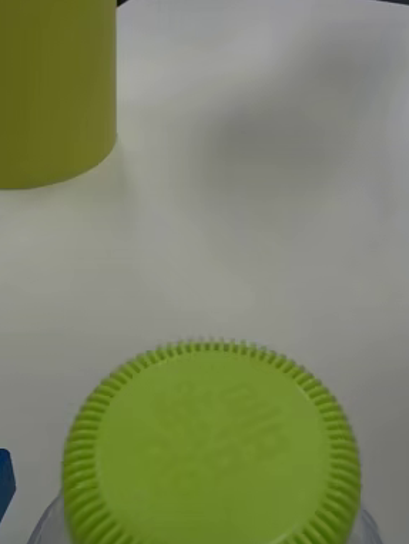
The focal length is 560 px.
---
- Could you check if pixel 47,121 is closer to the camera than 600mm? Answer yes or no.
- Yes
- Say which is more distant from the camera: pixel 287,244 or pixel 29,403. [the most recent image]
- Pixel 287,244
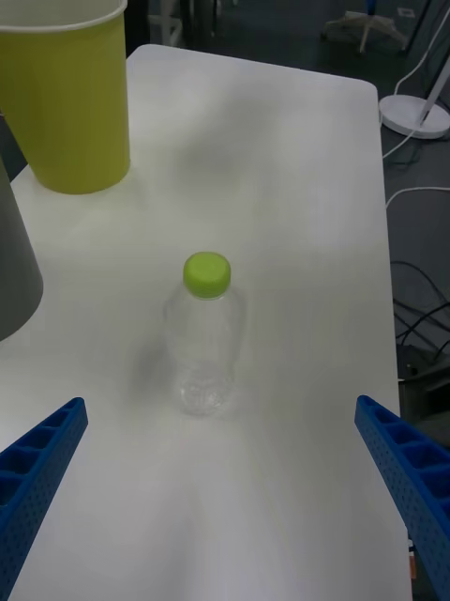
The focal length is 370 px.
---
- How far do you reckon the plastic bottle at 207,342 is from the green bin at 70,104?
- ~384mm
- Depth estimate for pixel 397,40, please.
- ~3062mm
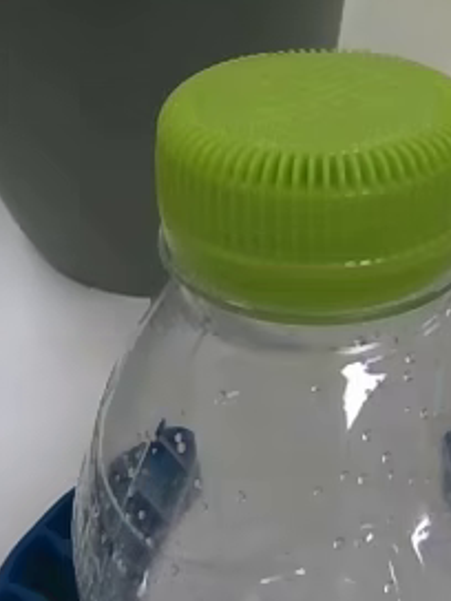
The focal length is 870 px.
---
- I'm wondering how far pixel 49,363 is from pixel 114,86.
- ~170mm
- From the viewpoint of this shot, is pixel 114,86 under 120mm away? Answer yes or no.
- No
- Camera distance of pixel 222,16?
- ~255mm
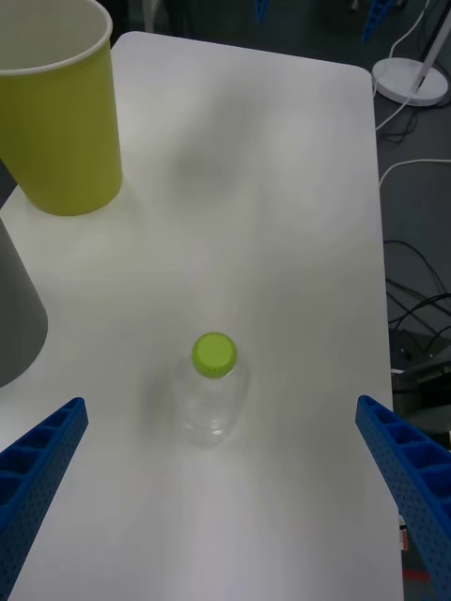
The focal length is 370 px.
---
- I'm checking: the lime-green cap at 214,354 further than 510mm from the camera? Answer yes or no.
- No
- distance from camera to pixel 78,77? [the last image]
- ~406mm
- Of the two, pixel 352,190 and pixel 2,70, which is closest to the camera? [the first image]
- Pixel 2,70
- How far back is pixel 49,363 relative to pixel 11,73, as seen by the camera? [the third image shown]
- ~138mm
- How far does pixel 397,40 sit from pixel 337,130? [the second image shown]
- ~3203mm
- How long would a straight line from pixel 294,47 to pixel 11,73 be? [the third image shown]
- ~98mm
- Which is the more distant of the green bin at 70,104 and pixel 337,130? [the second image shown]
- Pixel 337,130
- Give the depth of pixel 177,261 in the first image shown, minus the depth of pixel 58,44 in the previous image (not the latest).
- 138mm
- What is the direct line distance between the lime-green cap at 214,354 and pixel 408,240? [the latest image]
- ~1623mm
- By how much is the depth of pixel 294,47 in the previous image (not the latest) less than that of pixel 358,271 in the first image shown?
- 83mm
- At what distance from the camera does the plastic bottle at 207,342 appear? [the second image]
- ~271mm
